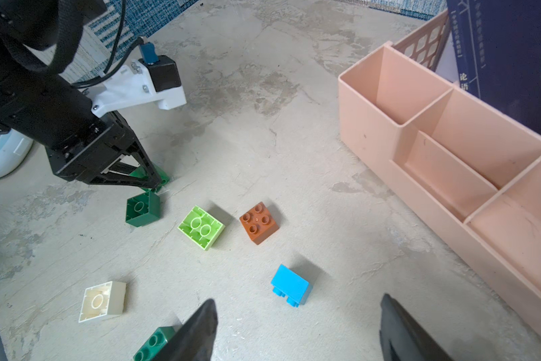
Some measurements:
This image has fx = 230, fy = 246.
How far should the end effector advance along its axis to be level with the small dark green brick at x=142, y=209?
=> approx. 0.179 m
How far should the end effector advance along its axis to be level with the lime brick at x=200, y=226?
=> approx. 0.150 m
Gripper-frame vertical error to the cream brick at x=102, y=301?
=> 0.125 m down
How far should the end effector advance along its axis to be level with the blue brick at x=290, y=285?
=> approx. 0.085 m
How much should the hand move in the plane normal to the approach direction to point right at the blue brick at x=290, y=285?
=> 0.009 m to the left and 0.077 m down
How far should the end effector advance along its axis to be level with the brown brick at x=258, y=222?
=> approx. 0.146 m
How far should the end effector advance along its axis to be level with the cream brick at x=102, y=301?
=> approx. 0.105 m
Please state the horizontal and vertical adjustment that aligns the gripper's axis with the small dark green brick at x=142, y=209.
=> 0.198 m to the left and 0.061 m down
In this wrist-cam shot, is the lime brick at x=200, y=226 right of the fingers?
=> no
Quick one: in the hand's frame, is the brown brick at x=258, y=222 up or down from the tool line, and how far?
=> 0.056 m down
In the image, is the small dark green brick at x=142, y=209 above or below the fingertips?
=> above
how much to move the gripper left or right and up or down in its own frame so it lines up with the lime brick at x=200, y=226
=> 0.114 m to the left and 0.064 m down
